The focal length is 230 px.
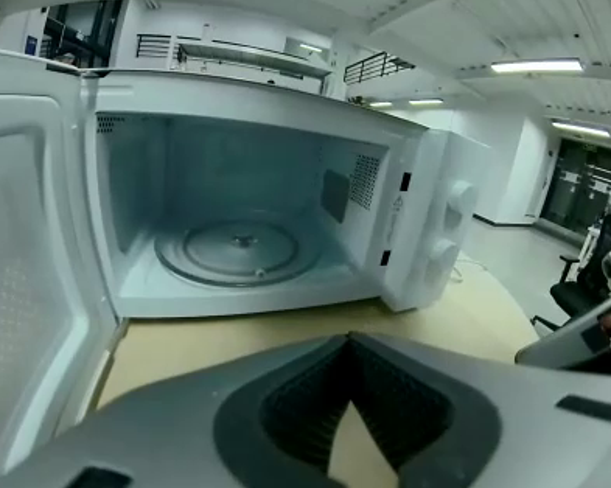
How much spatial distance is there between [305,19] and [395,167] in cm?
362.4

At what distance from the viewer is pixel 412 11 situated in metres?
1.792

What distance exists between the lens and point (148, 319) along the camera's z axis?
262 millimetres

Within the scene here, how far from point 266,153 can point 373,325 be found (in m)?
0.355

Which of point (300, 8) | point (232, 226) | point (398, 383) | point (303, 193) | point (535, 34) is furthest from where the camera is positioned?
point (300, 8)

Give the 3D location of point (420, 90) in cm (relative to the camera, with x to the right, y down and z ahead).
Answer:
(260.2, -359.6, 438.1)

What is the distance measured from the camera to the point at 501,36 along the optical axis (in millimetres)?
1667

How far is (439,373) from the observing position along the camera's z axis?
62 mm

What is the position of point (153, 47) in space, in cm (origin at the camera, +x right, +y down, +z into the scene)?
(-307.7, -356.4, 328.9)

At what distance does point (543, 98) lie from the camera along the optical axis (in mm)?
2584

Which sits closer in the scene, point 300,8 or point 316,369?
point 316,369

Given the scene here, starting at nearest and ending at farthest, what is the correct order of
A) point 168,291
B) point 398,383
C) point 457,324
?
point 398,383 < point 168,291 < point 457,324

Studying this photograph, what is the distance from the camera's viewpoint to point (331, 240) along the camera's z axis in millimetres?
382

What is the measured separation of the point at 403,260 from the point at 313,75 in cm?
340.5

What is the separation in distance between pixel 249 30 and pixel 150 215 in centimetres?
509.8

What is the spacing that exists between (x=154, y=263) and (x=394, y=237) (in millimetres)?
302

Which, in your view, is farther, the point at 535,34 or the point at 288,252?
the point at 535,34

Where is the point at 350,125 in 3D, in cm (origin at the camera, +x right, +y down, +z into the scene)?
(4.1, -11.4, 20.5)

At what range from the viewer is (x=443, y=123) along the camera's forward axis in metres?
4.438

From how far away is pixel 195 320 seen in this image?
0.902ft

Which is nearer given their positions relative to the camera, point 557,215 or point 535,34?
point 535,34

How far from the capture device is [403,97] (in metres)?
4.662

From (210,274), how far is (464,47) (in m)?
4.312
